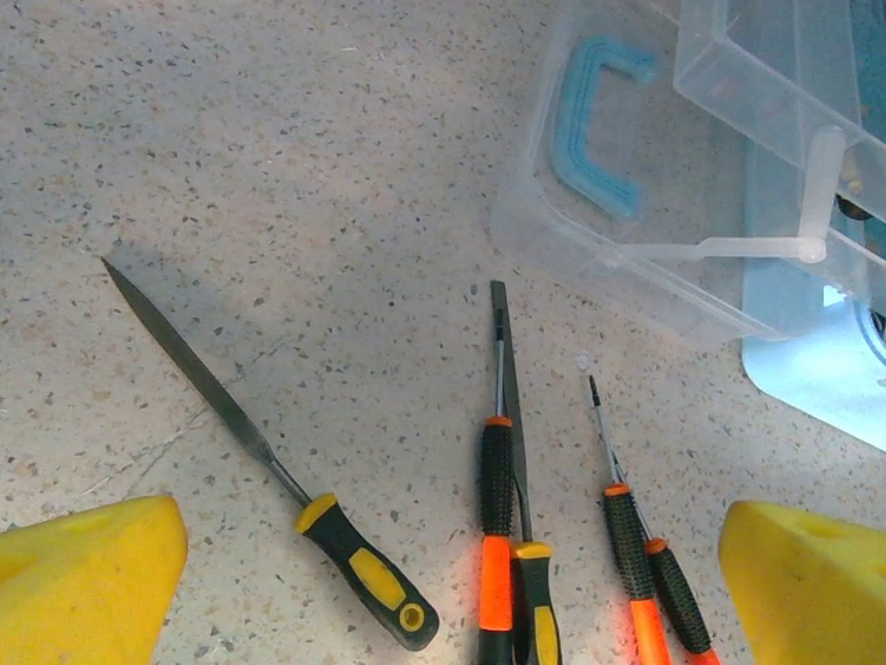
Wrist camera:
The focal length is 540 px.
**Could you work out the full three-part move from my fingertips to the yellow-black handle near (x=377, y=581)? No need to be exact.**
0.02m left, then 0.08m down, then 0.05m forward

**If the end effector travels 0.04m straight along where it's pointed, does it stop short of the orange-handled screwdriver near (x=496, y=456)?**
Yep

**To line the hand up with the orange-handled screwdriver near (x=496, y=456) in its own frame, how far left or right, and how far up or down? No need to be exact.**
0.02m right, then 0.07m down

